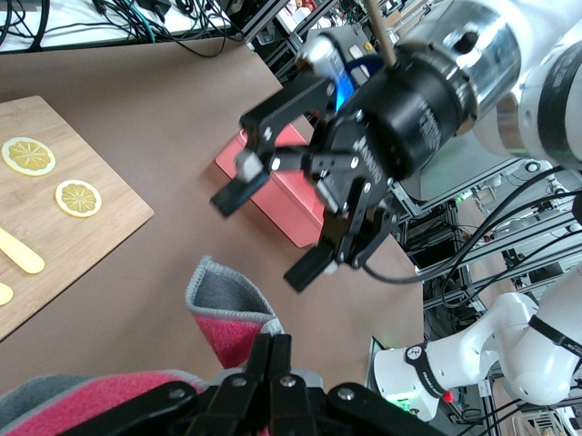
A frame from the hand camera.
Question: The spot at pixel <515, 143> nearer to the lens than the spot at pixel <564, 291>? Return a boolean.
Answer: True

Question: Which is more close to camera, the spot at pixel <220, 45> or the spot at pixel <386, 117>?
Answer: The spot at pixel <386, 117>.

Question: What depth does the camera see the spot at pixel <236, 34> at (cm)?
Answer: 117.2 centimeters.

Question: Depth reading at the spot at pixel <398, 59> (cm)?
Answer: 27.5 centimeters.

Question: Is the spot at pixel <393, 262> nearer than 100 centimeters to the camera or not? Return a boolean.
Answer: False

